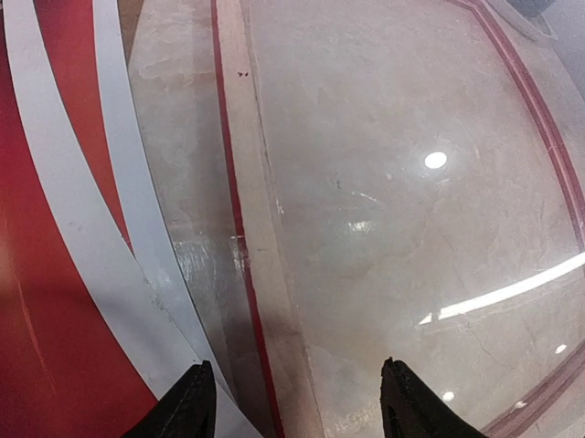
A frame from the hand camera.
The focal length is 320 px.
Determine whether the spot at pixel 367,119 is positioned at a distance of less than 240 mm from the camera. Reply YES or NO. YES.
Depth to the spot at pixel 505,151, please. Report lengths in mm. Leave out the unit. 226
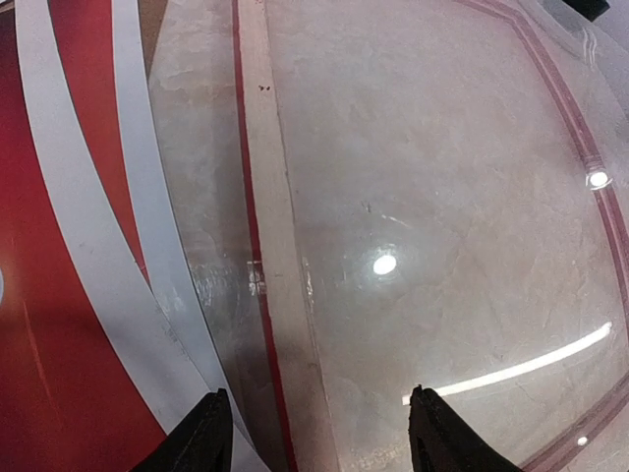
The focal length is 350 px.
Determine whether the spot at pixel 354,309 is positioned at a distance of less than 400 mm from the camera. Reply YES or NO. YES.
Depth to the spot at pixel 140,147, please. Report lengths in mm. Leave out the unit. 141
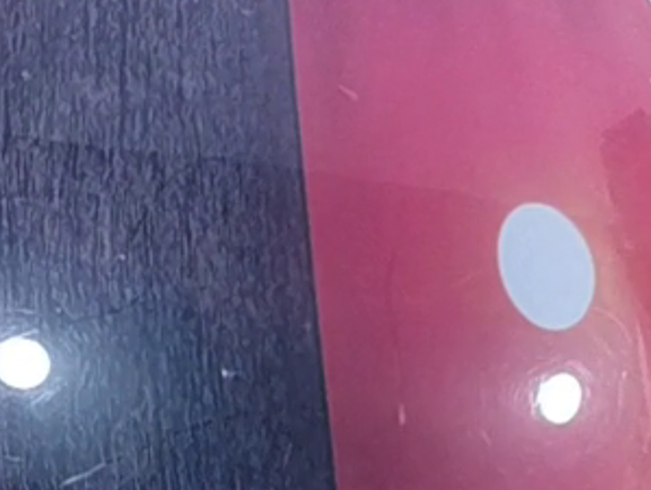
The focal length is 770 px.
Determine whether the spot at pixel 318,384 is positioned at a distance of less than 90 mm from the camera. Reply YES or NO. NO.
Depth to the spot at pixel 493,40, please. Report lengths in mm. Leave out the unit. 166
